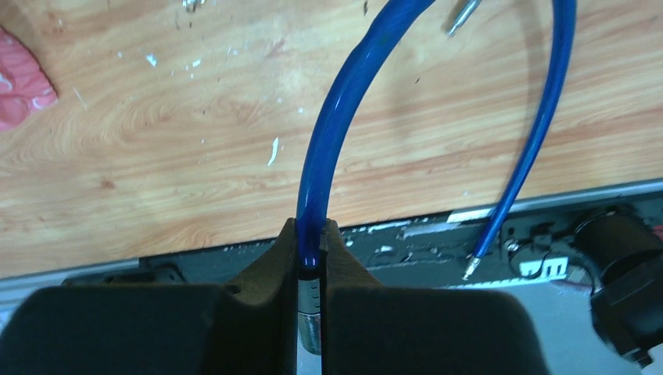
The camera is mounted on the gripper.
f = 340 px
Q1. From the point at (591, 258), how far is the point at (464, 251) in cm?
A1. 11.8

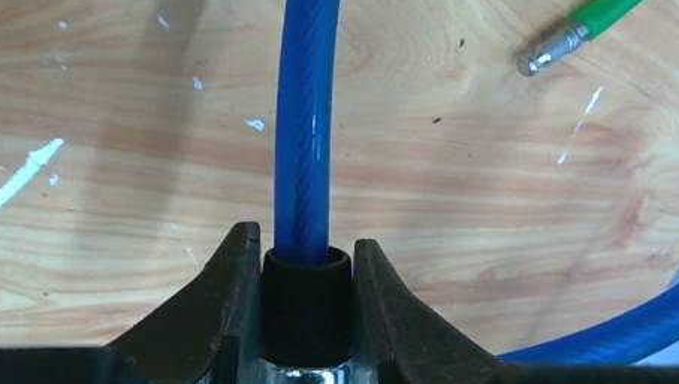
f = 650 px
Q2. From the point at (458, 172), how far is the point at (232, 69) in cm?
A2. 12.9

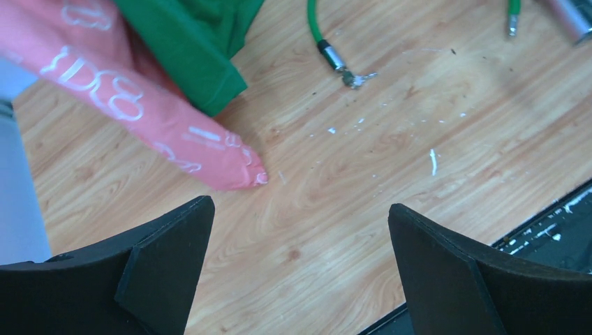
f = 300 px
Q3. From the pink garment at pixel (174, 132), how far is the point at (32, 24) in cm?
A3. 11.9

